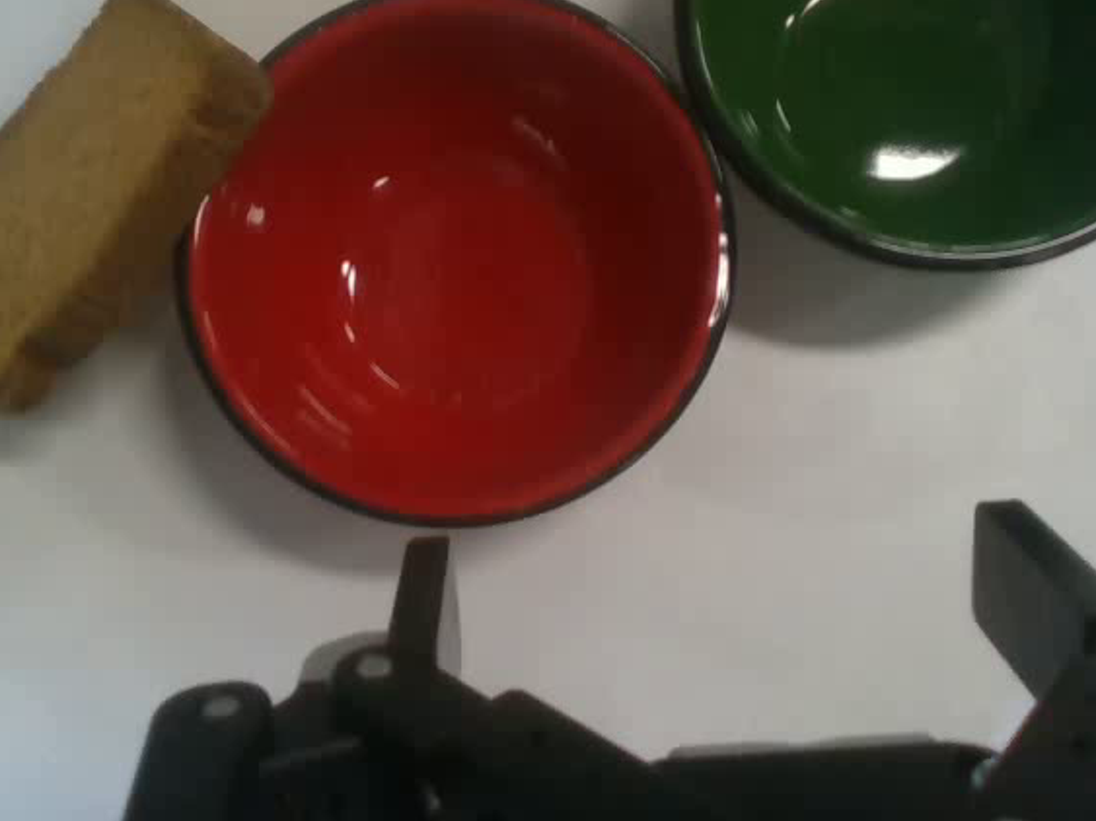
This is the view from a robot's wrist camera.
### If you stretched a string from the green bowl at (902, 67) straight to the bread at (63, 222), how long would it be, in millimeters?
It's about 265 mm.

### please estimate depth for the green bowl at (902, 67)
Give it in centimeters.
The green bowl at (902, 67) sits about 38.5 cm away.

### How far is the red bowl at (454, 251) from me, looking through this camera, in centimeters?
Close to 37.8 cm.

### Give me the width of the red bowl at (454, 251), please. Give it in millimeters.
Probably around 147 mm.

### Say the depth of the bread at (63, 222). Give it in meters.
Maybe 0.337 m.

